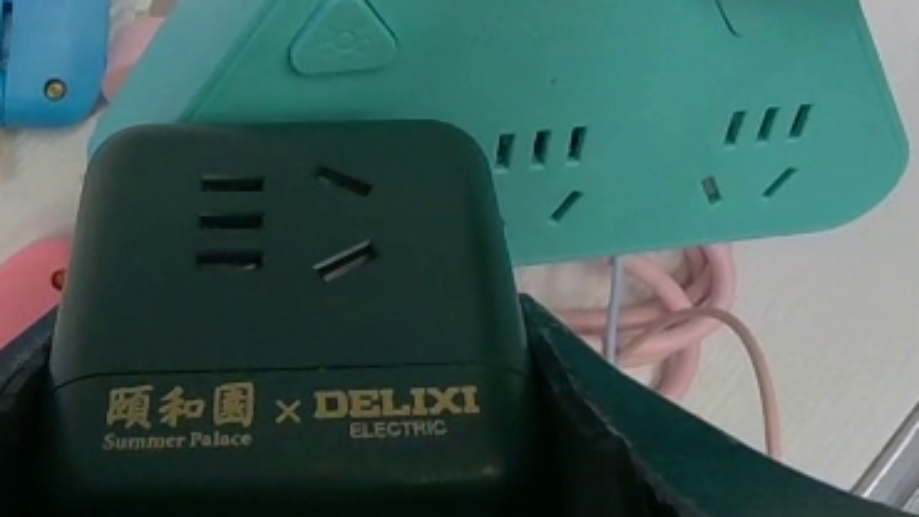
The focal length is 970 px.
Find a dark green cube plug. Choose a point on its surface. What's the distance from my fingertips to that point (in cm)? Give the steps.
Where the fingertips would meet: at (307, 305), depth ≈ 14.8 cm
Dark green cube plug: at (276, 264), depth ≈ 11.3 cm
Ahead = object depth - fingertip depth = 11.3 - 14.8 = -3.5 cm
Right of the fingertips ≈ -0.2 cm
Down from the fingertips ≈ -1.0 cm
Straight-line distance = √(ahead² + right² + down²) = √((-3.5)² + (-0.2)² + (-1.0)²) = 3.6 cm
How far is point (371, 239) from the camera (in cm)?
11.6
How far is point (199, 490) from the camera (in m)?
0.09
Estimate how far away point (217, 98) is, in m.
0.14
